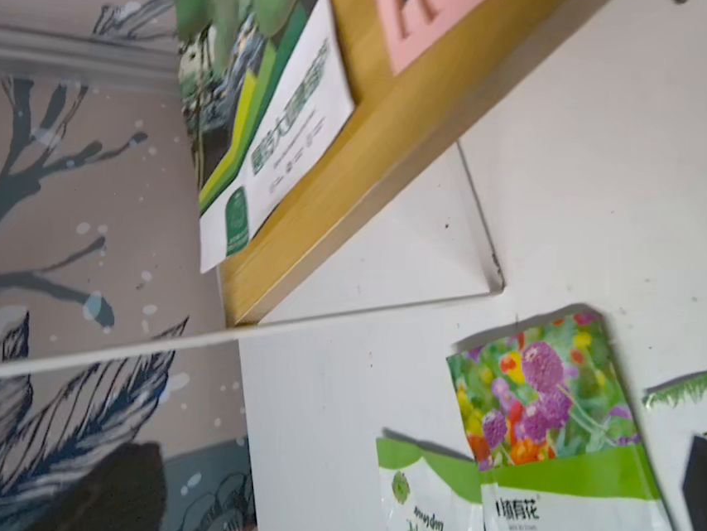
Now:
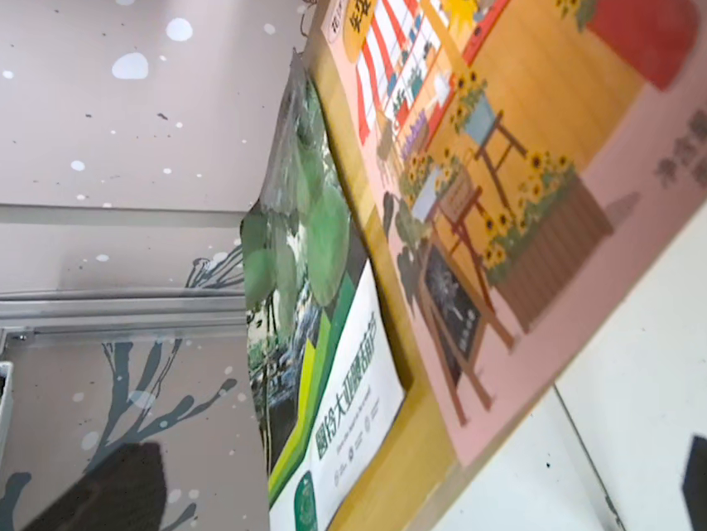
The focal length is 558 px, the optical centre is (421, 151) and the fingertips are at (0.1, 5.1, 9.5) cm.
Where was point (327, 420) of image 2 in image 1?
[265, 141]
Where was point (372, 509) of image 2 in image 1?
[308, 210]
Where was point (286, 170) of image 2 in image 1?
out of view
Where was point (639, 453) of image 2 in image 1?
[528, 217]
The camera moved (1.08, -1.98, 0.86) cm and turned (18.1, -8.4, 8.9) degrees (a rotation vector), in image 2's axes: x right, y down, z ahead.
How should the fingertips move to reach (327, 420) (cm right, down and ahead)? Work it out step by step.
Match in image 1: (265, 141)
Lens distortion: small, but non-square pixels can throw off triangulation
Estimated depth: about 20.1 cm
Right of the camera: about -3.4 cm
Down from the camera: about 9.0 cm
From the fingertips = (right, down, depth) - fingertips = (-3.4, 9.0, 20.1) - (0.1, 5.1, 9.5) = (-3.5, 3.9, 10.6) cm
If I closed now, would that point be between the fingertips? no
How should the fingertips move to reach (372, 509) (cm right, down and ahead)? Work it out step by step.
Match in image 1: (308, 210)
Lens distortion: small, but non-square pixels can throw off triangulation
Estimated depth: about 16.5 cm
Right of the camera: about -1.4 cm
Down from the camera: about 9.9 cm
From the fingertips = (right, down, depth) - fingertips = (-1.4, 9.9, 16.5) - (0.1, 5.1, 9.5) = (-1.5, 4.8, 7.0) cm
If I closed now, would that point be between the fingertips? no
